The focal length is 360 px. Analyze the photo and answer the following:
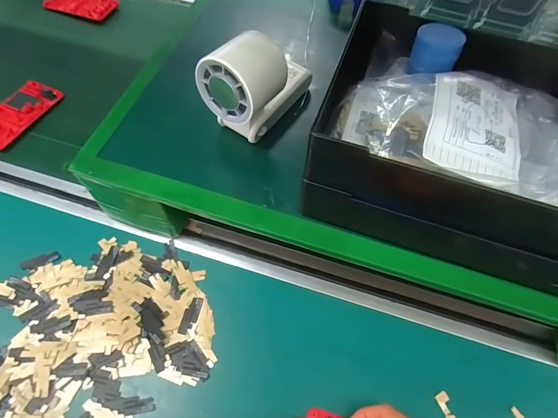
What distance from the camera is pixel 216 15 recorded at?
0.47 meters

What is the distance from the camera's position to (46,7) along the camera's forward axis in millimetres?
617

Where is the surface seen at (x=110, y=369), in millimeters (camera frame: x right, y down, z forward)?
(-167, 159, 358)

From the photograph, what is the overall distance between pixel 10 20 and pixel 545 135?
787 mm

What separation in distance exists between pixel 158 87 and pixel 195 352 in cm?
28.5

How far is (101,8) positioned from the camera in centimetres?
62.5

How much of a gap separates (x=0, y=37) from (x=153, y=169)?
0.48 metres

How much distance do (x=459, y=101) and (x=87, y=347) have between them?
0.40 meters

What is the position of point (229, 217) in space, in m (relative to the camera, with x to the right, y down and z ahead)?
(-0.047, 0.008, 0.350)

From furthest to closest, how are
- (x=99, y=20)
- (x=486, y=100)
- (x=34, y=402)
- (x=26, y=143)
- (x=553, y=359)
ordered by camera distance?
(x=99, y=20) → (x=26, y=143) → (x=553, y=359) → (x=34, y=402) → (x=486, y=100)

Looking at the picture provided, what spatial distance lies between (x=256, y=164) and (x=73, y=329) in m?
0.25

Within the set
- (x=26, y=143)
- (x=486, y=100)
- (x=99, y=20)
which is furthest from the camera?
(x=99, y=20)

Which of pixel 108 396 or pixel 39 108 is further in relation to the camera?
pixel 39 108

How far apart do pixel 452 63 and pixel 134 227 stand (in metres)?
0.36

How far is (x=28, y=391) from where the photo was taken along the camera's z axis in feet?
1.12

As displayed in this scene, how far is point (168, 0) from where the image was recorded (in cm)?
65.7

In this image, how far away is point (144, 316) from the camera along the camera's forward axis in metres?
0.38

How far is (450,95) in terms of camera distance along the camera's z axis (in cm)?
27.3

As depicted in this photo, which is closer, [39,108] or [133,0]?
[39,108]

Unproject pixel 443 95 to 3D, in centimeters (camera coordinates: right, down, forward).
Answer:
(12.2, -8.4, 27.1)

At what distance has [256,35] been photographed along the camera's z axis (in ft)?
1.02

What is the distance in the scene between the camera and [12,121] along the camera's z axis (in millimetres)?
487
